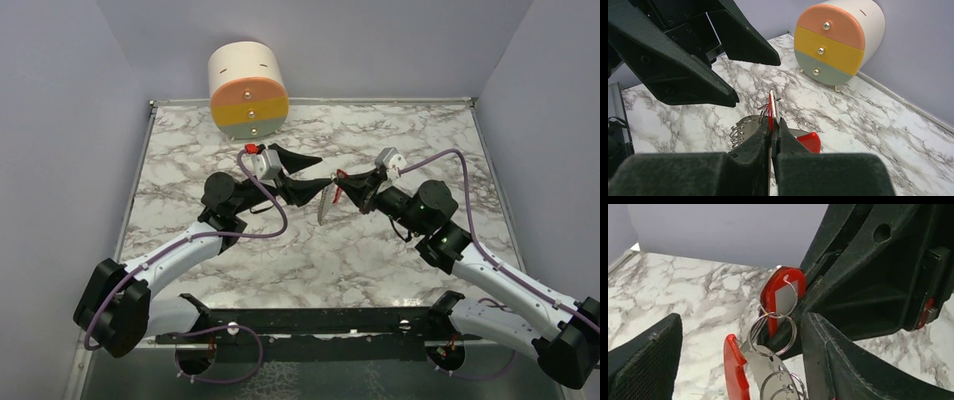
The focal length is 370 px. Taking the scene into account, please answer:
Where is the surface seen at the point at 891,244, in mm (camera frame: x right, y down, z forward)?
(56, -29, 188)

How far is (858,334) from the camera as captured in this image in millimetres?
203

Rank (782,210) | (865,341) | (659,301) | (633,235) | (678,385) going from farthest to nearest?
(633,235)
(782,210)
(659,301)
(865,341)
(678,385)

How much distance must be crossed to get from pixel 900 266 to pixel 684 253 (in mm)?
784

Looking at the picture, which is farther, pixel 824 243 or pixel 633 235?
pixel 633 235

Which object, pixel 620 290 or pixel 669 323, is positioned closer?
pixel 669 323

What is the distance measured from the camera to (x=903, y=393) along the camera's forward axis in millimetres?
71

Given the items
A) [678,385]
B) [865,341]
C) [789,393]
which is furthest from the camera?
[865,341]

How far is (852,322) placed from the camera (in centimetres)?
20.5

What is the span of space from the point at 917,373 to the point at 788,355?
0.427 metres

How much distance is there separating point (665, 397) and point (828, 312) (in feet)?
0.317

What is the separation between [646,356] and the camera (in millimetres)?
100

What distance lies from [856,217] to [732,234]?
2.223ft

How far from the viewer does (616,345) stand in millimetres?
606

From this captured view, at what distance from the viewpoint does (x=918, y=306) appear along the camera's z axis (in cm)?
20.1

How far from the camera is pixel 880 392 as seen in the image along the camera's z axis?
0.233 feet

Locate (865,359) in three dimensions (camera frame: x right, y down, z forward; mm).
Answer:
(22, 15, 97)

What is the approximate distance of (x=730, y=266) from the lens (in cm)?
81.3

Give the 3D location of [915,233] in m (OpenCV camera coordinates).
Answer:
(0.066, -0.033, 0.181)

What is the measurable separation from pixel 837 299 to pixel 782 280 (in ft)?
0.116

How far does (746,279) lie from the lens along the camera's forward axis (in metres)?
0.765

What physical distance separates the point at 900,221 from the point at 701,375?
17.72 inches

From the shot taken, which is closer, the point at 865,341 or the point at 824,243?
the point at 824,243
